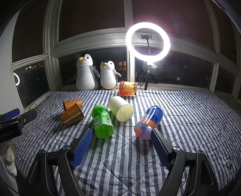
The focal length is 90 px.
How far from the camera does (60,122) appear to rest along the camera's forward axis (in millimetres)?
351

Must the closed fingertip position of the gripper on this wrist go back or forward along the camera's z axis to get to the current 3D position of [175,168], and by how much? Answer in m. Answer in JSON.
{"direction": "back", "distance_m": 0.079}

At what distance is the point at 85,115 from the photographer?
1.318 feet

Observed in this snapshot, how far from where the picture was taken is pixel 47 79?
2.216 feet

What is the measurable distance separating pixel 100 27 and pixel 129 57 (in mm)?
340

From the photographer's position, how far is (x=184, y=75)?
656 mm

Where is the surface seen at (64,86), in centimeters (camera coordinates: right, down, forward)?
(-57.0, -18.6, 80.8)

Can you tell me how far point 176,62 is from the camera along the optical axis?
24.08 inches

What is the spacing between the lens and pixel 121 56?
0.65 metres

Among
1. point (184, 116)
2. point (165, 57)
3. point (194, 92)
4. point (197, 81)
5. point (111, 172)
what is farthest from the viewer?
point (197, 81)

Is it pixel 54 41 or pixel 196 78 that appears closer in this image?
pixel 54 41

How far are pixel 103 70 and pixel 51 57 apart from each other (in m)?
0.57

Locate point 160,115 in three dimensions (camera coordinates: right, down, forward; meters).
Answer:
(0.136, 0.038, 0.302)

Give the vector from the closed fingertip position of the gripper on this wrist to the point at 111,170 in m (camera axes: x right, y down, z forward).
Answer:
(-0.024, 0.131, 0.061)

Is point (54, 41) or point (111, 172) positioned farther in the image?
point (54, 41)

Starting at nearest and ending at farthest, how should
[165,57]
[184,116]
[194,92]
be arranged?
[184,116], [194,92], [165,57]

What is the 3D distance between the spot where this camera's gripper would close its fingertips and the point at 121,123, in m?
0.23

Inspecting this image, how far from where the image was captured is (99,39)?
0.54 meters

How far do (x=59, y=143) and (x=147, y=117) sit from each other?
1.037 ft

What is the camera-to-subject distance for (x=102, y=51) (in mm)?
637

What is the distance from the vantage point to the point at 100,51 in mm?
634

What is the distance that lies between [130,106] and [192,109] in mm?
361

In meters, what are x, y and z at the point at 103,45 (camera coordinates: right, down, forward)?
(-0.128, -0.431, 0.577)

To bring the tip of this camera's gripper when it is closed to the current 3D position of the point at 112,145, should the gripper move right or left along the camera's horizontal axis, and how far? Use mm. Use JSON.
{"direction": "left", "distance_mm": 26}

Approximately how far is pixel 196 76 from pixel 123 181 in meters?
0.96

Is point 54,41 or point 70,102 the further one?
point 54,41

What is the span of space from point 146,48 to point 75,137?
0.68 m
